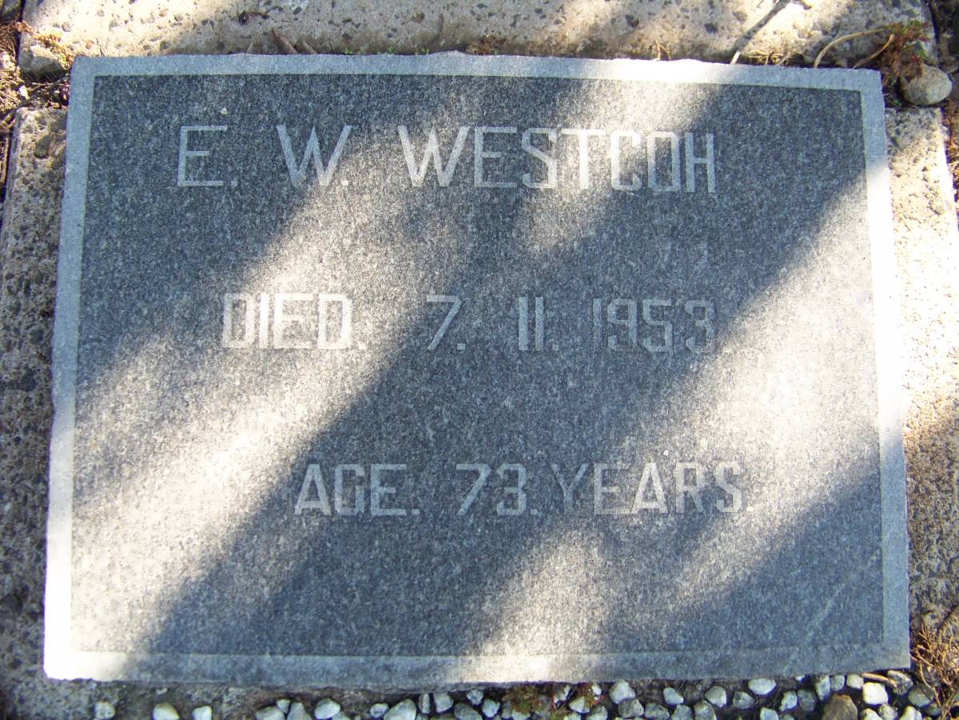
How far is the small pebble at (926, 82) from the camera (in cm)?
80.4
